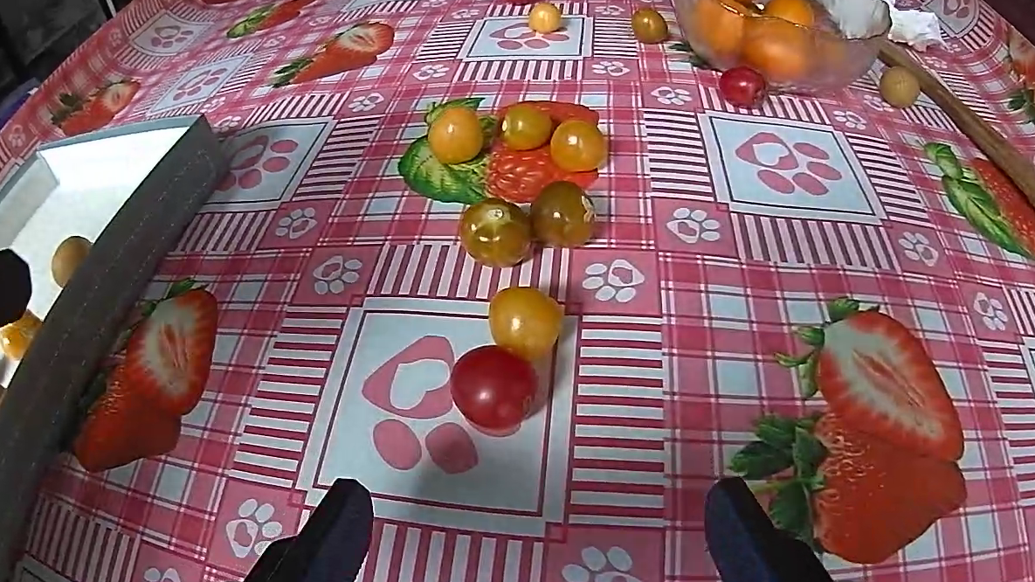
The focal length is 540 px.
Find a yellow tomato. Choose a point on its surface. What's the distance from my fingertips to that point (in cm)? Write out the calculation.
Where the fingertips would meet: pixel (541, 496), depth: about 12.9 cm
Yellow tomato: pixel (525, 322), depth: about 14.5 cm
Ahead = object depth - fingertip depth = 14.5 - 12.9 = 1.6 cm
Right of the fingertips: about -0.4 cm
Down from the fingertips: about -4.4 cm
Total distance = sqrt(ahead^2 + right^2 + down^2) = sqrt(1.6^2 + (-0.4)^2 + (-4.4)^2) = 4.7 cm
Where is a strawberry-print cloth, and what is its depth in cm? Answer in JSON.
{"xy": [796, 162], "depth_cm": 20.5}
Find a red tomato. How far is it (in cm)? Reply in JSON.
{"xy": [494, 387], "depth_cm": 13.3}
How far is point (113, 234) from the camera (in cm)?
16.2
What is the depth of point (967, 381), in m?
0.14
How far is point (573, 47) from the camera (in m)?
0.27
